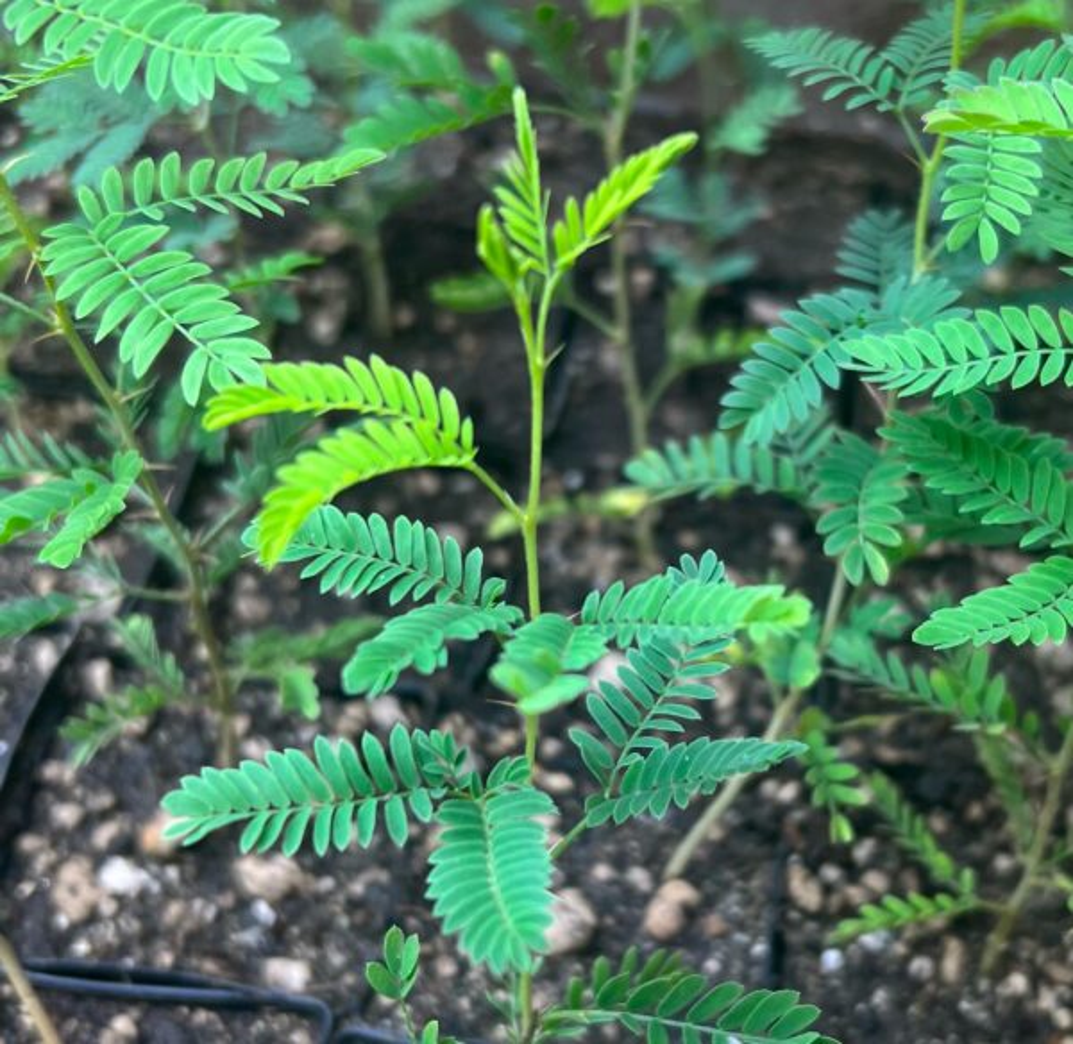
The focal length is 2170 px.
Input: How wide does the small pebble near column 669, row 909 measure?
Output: 0.6 cm
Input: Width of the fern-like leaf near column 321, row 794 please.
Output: 1.3 cm
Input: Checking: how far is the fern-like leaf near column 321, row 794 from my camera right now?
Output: 26.1 cm
